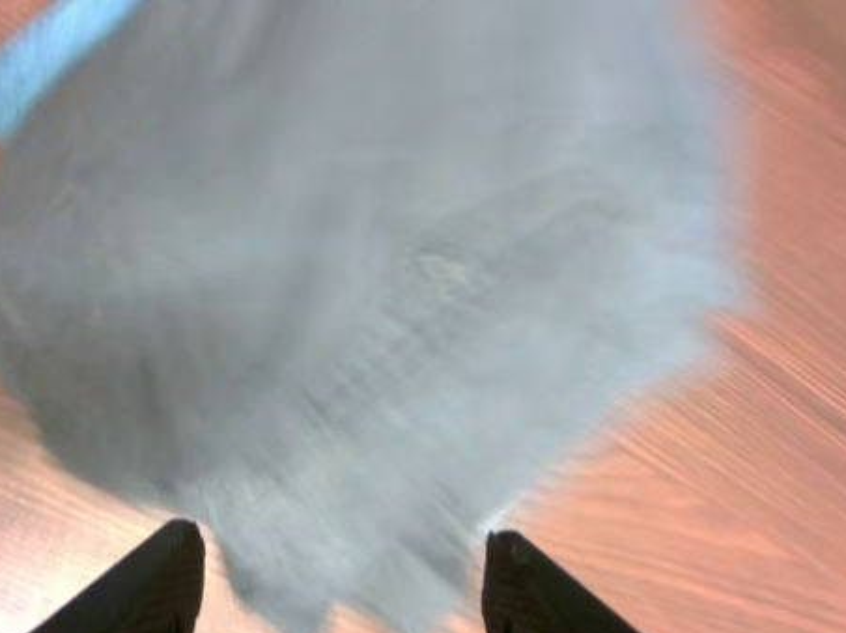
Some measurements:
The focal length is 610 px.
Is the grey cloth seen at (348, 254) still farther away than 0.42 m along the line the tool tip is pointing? nope
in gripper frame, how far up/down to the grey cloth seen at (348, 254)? 0.024 m down
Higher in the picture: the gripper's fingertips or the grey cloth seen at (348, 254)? the grey cloth seen at (348, 254)
